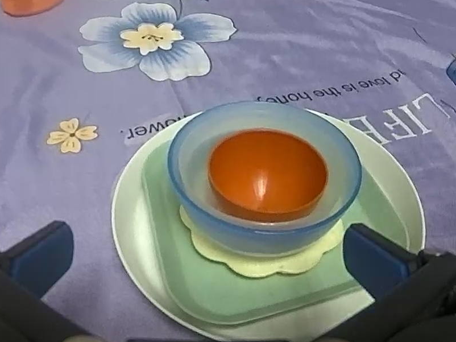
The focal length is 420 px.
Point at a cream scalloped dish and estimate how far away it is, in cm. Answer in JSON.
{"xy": [259, 263], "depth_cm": 21.3}
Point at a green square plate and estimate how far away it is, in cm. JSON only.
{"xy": [259, 299], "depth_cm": 20.6}
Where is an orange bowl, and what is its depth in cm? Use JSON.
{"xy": [268, 176], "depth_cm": 24.3}
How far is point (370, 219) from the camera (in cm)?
24.2
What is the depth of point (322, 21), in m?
0.47
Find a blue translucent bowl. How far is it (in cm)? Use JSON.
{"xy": [197, 207], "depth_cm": 20.0}
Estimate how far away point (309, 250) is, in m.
0.22
